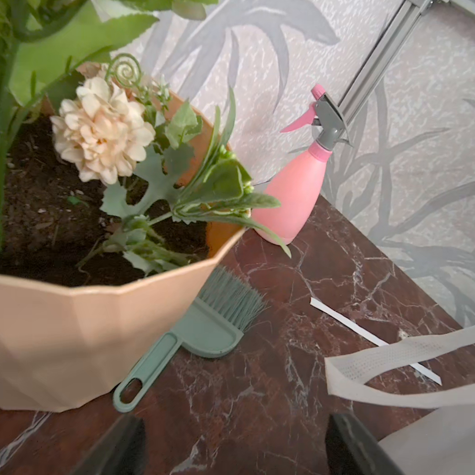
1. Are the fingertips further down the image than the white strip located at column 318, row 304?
yes
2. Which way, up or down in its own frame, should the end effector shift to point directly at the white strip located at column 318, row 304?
down
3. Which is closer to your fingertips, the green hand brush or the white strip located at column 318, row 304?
the green hand brush
